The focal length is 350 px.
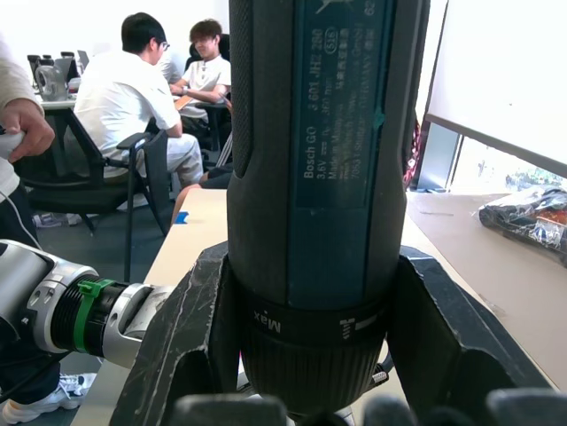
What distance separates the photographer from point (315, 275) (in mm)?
65

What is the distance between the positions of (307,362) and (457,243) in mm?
520

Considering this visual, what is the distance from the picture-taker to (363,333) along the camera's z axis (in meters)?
0.072

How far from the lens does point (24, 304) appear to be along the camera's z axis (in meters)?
0.246

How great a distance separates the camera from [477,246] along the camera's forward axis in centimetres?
52.2

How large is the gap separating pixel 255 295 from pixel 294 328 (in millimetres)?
10

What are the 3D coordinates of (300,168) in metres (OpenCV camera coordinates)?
(0.003, -0.007, 0.060)

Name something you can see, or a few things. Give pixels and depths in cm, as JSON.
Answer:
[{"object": "electric screwdriver", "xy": [324, 177], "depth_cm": 6.0}]

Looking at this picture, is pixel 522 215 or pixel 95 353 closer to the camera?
pixel 95 353

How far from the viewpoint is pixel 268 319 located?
0.235 feet

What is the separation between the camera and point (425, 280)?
68 mm

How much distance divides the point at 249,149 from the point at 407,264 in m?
0.041

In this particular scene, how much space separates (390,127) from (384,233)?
0.020 m

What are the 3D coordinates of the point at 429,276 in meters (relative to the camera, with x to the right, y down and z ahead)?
(0.029, 0.013, 0.069)

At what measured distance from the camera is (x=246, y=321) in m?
0.077

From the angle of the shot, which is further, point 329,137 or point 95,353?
point 95,353

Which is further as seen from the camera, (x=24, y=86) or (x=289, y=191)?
(x=24, y=86)

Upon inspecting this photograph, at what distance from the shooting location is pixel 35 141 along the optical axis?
635 millimetres
